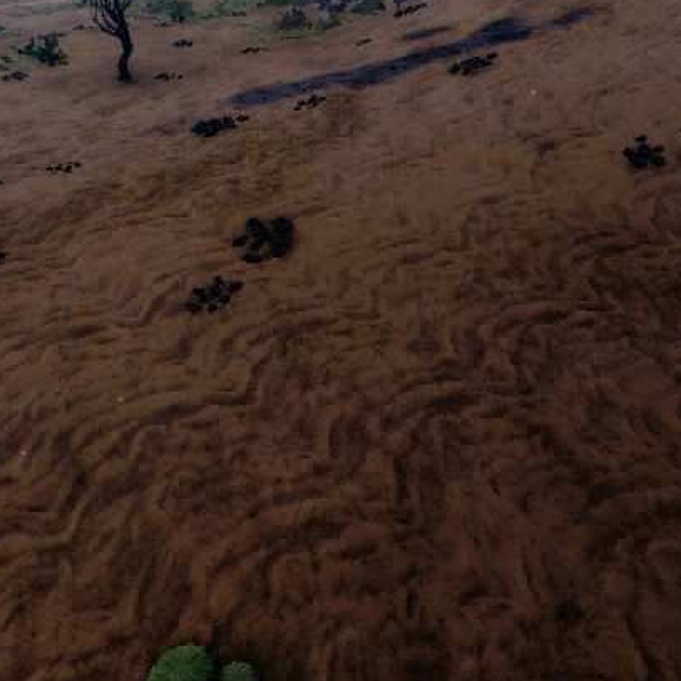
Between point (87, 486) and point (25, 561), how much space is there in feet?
1.76

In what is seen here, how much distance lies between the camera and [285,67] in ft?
38.2

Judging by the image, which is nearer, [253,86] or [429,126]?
[429,126]

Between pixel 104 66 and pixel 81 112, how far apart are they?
14.4 feet

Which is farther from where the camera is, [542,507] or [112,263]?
[112,263]

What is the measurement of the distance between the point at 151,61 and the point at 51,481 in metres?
13.3

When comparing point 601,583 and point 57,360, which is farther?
point 57,360

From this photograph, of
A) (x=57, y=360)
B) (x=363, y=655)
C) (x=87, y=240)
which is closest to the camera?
(x=363, y=655)

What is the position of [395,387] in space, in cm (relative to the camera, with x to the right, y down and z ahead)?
(40, 35, 390)

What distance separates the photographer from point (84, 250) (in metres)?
5.58

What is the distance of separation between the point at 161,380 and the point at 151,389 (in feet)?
0.32

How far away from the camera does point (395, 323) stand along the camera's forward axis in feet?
14.8

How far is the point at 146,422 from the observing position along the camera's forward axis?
12.1ft

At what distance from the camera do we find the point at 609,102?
23.1 ft

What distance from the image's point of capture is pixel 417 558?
2.84 metres

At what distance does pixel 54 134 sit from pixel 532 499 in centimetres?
922

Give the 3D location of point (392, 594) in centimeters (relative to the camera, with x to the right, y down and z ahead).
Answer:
(26, 128, 267)

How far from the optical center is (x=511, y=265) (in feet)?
17.0

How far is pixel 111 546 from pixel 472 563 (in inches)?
77.5

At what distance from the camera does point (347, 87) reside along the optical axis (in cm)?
937

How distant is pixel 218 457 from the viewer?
3374 millimetres

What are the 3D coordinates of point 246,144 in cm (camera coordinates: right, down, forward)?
(-136, -282, 777)

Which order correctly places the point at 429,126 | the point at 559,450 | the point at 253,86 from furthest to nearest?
the point at 253,86, the point at 429,126, the point at 559,450
